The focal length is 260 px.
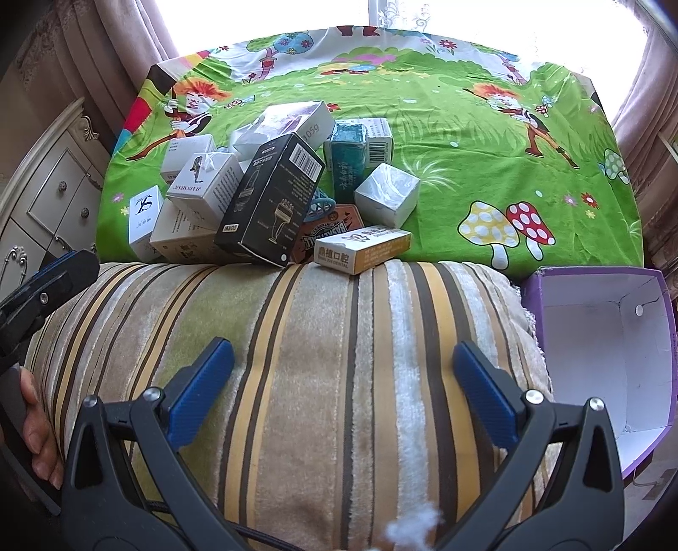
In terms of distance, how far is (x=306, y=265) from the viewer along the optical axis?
161 mm

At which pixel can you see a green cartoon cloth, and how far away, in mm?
(487, 170), 254 mm

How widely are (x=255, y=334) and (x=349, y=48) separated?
656mm

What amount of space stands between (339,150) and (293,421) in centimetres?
18.0

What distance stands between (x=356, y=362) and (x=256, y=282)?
76 millimetres

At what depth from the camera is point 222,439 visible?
0.244ft

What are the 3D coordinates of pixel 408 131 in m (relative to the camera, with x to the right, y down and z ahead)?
(0.082, -0.166, 0.292)

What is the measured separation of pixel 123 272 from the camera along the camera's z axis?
0.531 feet

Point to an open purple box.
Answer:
(601, 339)

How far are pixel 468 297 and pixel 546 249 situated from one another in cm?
15.1

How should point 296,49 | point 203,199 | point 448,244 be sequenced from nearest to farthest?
point 203,199 → point 448,244 → point 296,49

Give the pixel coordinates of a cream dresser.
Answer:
(46, 199)

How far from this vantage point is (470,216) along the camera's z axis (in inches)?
8.86

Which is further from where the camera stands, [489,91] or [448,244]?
[489,91]

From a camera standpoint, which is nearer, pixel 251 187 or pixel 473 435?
pixel 473 435

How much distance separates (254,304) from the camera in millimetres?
126

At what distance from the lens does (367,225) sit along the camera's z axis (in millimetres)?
224

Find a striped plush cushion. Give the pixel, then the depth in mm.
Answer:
(297, 360), 101 mm

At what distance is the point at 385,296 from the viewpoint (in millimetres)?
130

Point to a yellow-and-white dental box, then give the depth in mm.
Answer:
[362,250], 143 mm

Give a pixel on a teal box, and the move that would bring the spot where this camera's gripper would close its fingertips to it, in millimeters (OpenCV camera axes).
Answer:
[348,160], offset (3, -117, 65)

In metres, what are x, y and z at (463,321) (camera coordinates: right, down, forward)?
(0.059, 0.029, 0.116)

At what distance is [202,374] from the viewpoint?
7.9 centimetres
